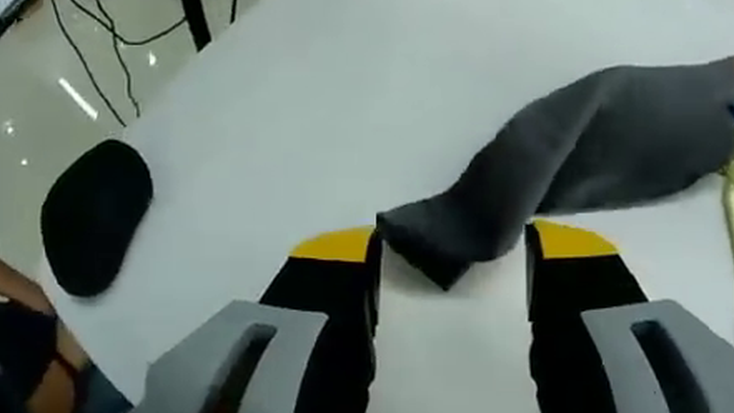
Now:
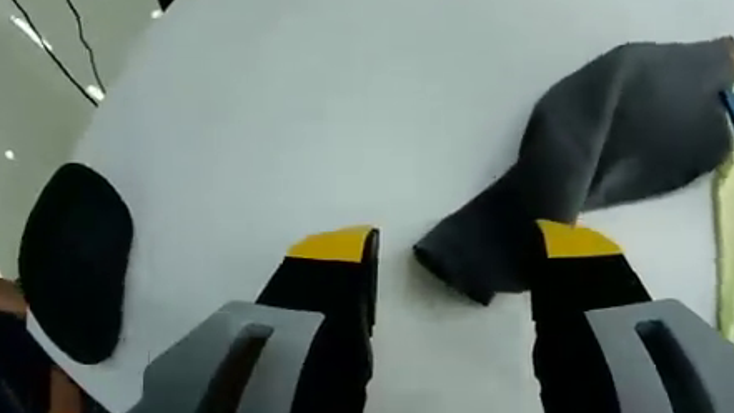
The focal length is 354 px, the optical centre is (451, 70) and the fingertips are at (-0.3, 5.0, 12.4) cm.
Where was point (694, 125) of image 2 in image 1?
[696, 135]
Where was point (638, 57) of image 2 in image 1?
[630, 77]
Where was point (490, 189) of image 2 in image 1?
[456, 183]
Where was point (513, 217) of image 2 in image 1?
[481, 210]
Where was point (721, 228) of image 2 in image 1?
out of view
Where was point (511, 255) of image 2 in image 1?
[481, 241]
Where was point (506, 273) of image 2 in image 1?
[477, 259]
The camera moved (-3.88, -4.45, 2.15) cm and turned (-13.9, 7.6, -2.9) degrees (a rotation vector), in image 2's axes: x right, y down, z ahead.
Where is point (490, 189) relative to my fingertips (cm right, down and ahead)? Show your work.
In image 1: (456, 183)
Lens distortion: small
With the camera's turn undone = (456, 183) rotated by (13.9, -7.6, 2.9) degrees = (406, 93)
Shift in y = 93 − 189 = -96 px
Pixels from centre = 93 − 70 = 23 px
Depth = (focal length × move down − pixels from centre × move ahead) ÷ shift = (354 × (-4.45) − 23 × 2.15) ÷ (-96) = (-1575.3 − 49.45) ÷ (-96) = -1624.75 ÷ (-96) = 16.9 cm
Right of the camera ≈ 1.9 cm
Down from the camera ≈ 5.9 cm
From the fingertips = (right, down, depth) − fingertips = (1.9, 5.9, 16.9) − (-0.3, 5.0, 12.4) = (2.2, 0.9, 4.5) cm
Between the fingers? no
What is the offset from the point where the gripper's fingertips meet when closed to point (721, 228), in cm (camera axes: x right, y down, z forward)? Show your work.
In image 1: out of view, so can't triangulate
Depth ≈ 19.2 cm
Right of the camera ≈ 20.8 cm
Down from the camera ≈ 12.2 cm
From the fingertips = (right, down, depth) − fingertips = (20.8, 12.2, 19.2) − (-0.3, 5.0, 12.4) = (21.1, 7.2, 6.8) cm
Between the fingers? no
